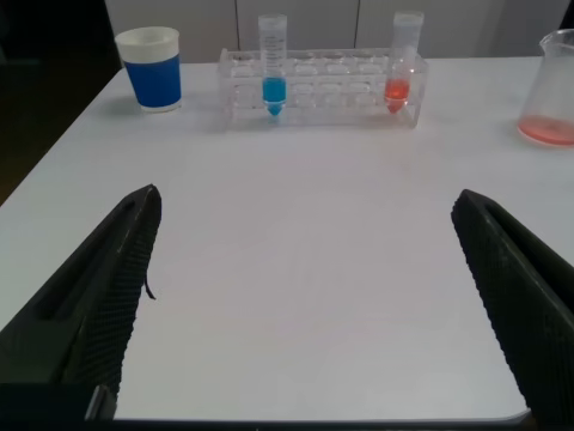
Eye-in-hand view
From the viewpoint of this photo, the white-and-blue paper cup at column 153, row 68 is 0.467 m away.
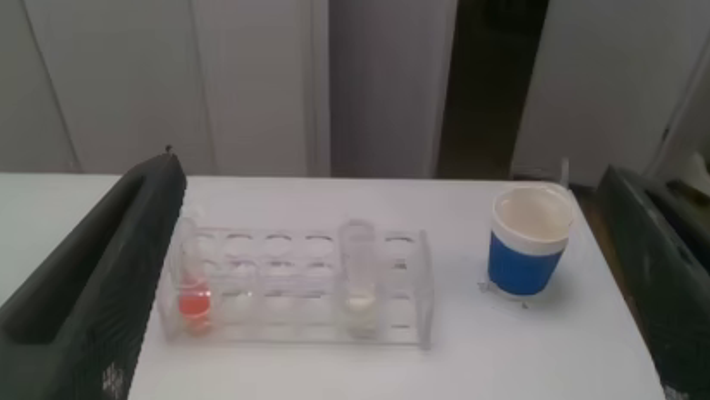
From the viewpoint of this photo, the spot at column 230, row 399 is 0.455 m away.
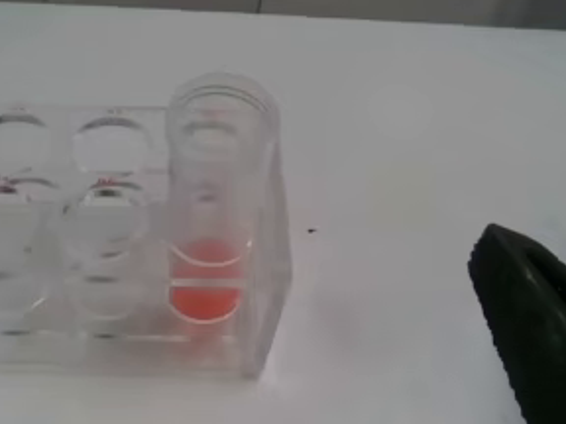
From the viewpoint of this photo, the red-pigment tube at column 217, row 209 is 0.217 m away.
